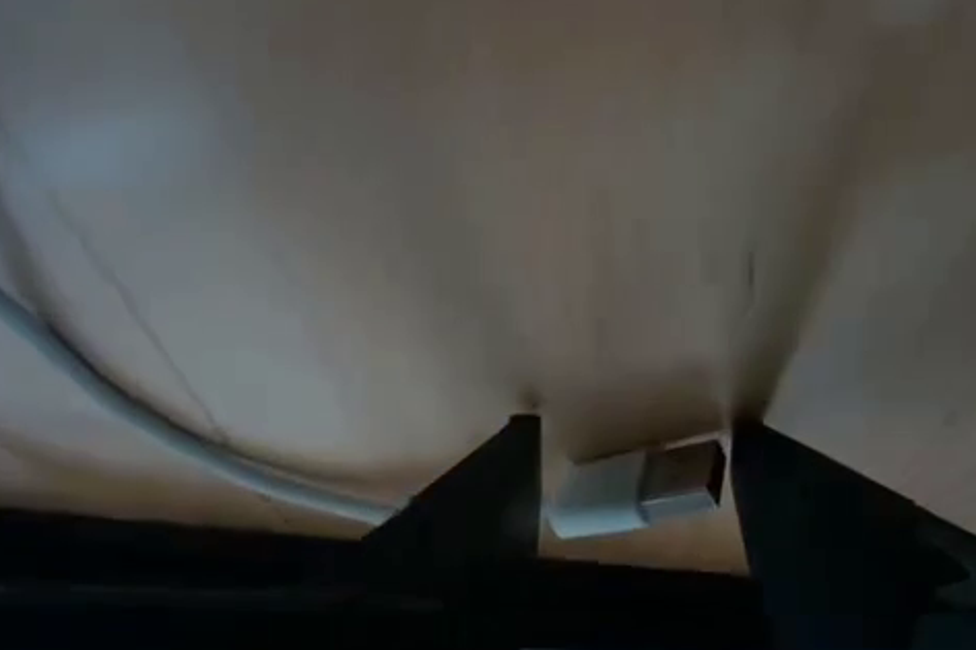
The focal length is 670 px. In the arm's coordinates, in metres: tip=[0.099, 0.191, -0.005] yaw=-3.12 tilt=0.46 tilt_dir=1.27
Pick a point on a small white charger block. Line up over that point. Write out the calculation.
Small white charger block: pixel (632, 490)
Spot straight below the gripper: (635, 420)
Offset right in the picture ≈ 0.000 m
Offset up in the picture ≈ -0.005 m
Picture right, in the arm's axes = (cos(yaw), sin(yaw)) = (cos(-3.12), sin(-3.12)) = (-1.000, -0.022)
Picture up, in the arm's axes = (-sin(yaw), cos(yaw)) = (0.022, -1.000)
Move = offset right × picture right + offset up × picture up = 0.000 × (-1.000, -0.022) + (-0.005) × (0.022, -1.000) = (0.000, 0.005) m
Goal = tip + move = (0.099, 0.191) + (0.000, 0.005) = (0.099, 0.196) m
Length of the move = √(0.000² + 0.005²) = 0.005 m
Already lined up (within 0.02 m)? 0.005 < 0.02, so yes
